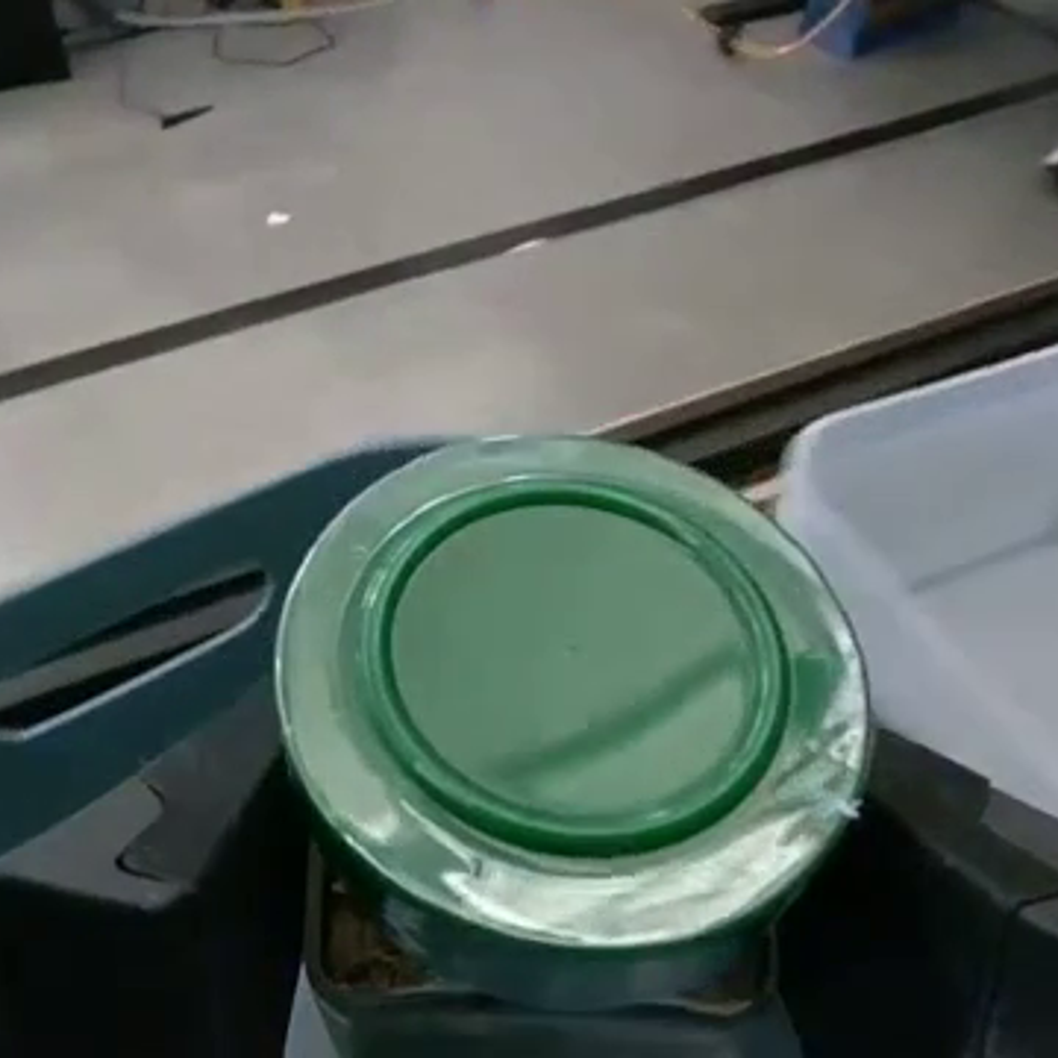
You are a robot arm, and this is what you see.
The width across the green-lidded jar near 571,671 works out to 4.6 cm.
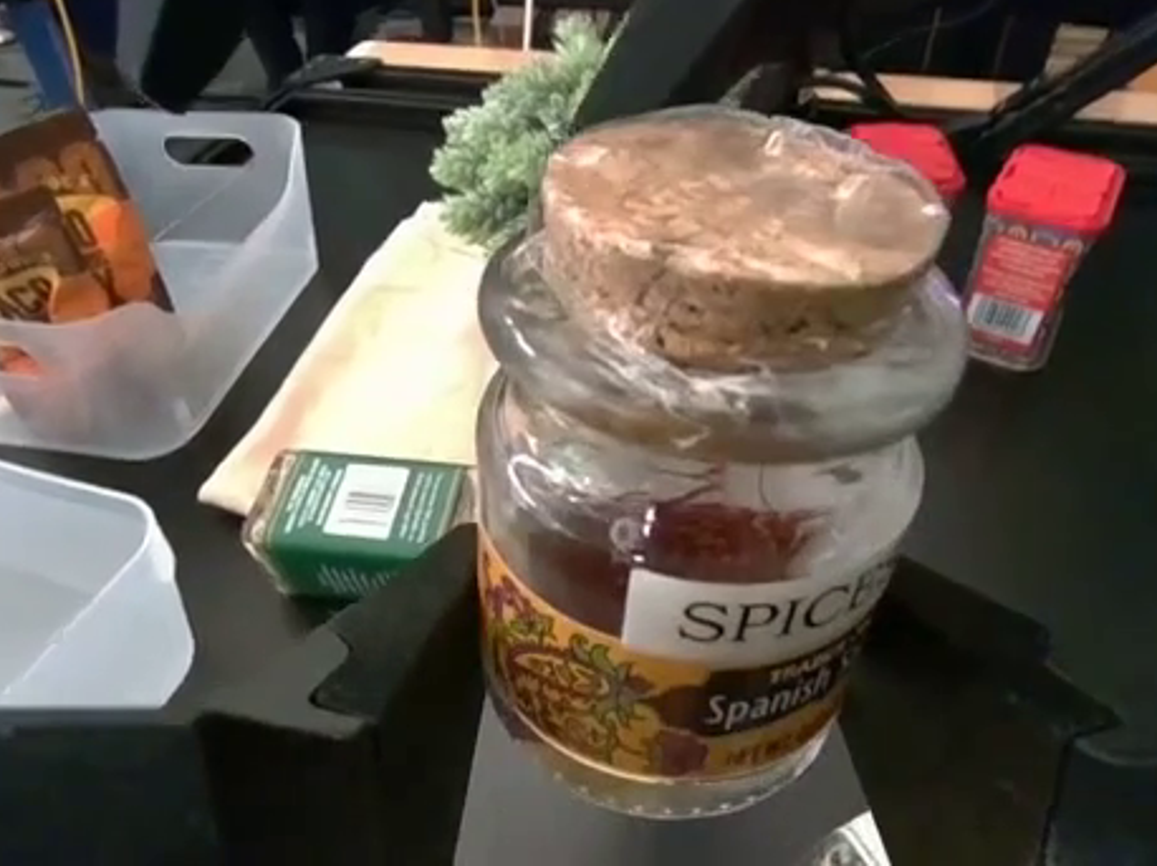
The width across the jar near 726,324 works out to 3.8 cm.
